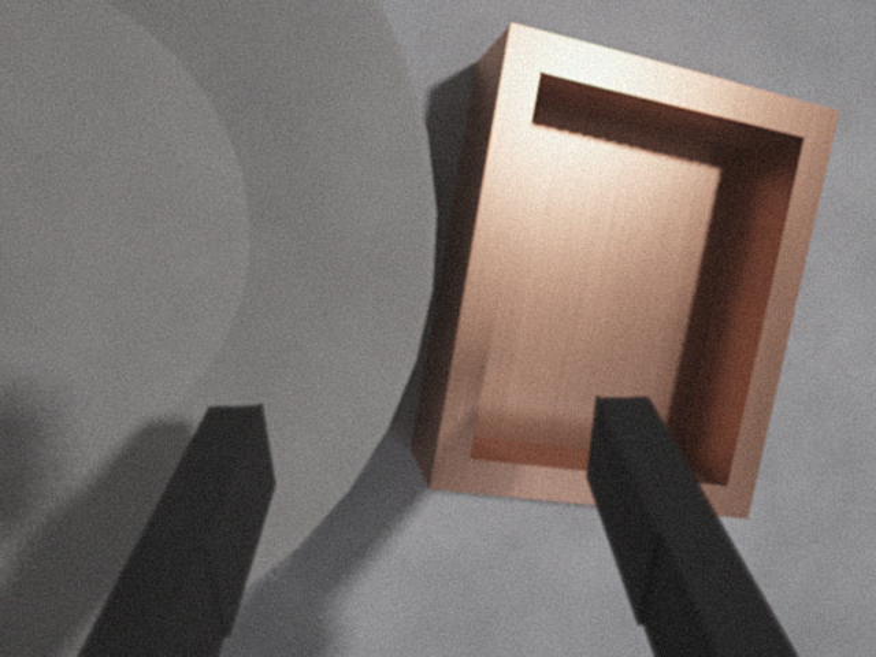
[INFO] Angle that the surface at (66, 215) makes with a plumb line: 90°
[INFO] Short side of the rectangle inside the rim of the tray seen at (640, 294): 7.6 cm
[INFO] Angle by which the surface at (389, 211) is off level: 25°
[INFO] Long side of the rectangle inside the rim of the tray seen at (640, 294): 9.7 cm
